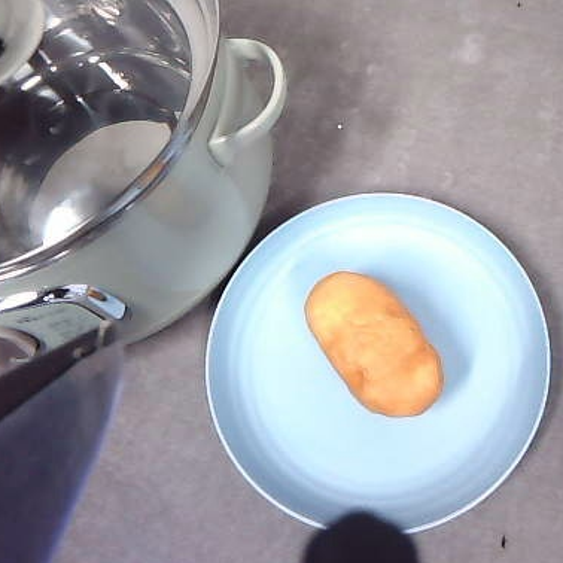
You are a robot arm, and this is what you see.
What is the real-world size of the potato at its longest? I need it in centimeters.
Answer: 8.8
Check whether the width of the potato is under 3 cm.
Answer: No.
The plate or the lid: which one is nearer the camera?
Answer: plate
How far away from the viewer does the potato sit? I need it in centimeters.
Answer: 35.7
